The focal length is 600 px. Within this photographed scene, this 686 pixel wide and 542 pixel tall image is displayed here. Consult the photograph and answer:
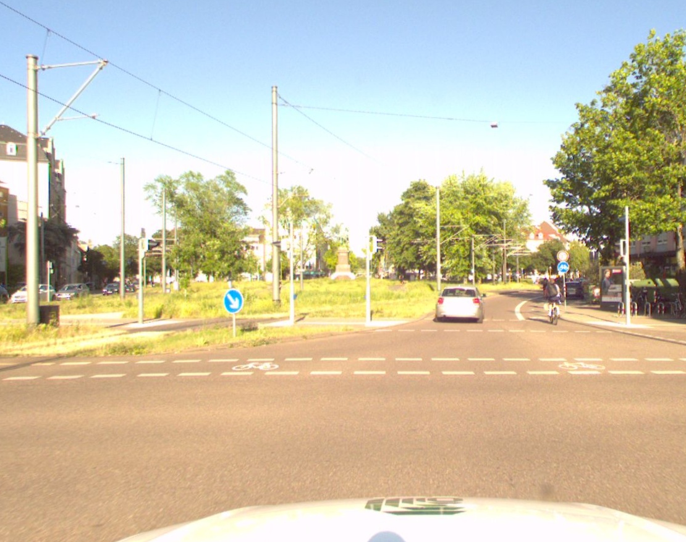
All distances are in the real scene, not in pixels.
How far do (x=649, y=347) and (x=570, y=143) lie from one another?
27.7 metres

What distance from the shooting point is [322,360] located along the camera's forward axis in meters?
11.2

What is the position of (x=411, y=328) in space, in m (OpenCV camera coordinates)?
(2.34, 1.83, 19.31)

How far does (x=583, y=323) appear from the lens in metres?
22.1

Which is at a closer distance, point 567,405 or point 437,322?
point 567,405

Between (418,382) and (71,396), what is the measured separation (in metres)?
4.66

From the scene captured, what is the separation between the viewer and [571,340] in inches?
591

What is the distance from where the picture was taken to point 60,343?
1550 centimetres

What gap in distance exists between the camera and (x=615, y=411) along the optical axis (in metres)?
6.50

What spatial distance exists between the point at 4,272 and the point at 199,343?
71.6 metres

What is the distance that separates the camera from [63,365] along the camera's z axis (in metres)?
11.6

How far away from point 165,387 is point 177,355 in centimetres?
419

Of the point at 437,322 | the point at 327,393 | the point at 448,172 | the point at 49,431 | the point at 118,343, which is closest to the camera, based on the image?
the point at 49,431

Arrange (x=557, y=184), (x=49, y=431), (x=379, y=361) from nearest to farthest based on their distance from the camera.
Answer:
(x=49, y=431) → (x=379, y=361) → (x=557, y=184)

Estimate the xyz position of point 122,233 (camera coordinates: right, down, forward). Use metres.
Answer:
(-16.95, -2.91, 49.24)

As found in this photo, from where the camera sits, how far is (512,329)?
19.0m

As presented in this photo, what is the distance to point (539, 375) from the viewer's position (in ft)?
29.8

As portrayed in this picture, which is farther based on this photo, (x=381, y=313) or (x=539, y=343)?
(x=381, y=313)

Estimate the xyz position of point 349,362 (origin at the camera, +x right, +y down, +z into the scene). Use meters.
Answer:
(0.18, 1.63, 10.90)

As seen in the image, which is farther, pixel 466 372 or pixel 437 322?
pixel 437 322

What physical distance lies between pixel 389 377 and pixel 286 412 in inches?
99.1

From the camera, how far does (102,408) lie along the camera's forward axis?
742cm

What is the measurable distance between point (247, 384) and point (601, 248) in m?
35.9
